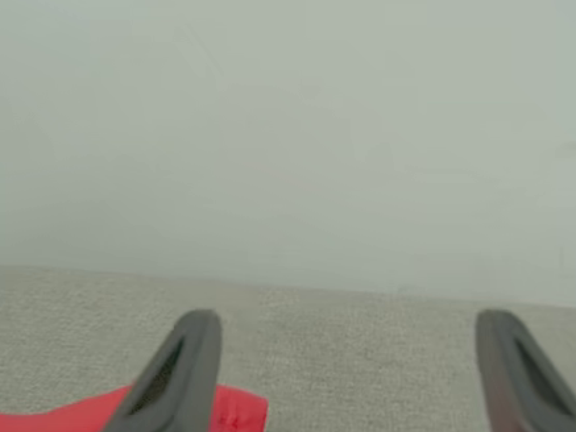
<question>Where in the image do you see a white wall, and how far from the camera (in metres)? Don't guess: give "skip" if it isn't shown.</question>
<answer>(344, 23), 0.559 meters</answer>
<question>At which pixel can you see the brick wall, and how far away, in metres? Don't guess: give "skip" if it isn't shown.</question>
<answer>skip</answer>
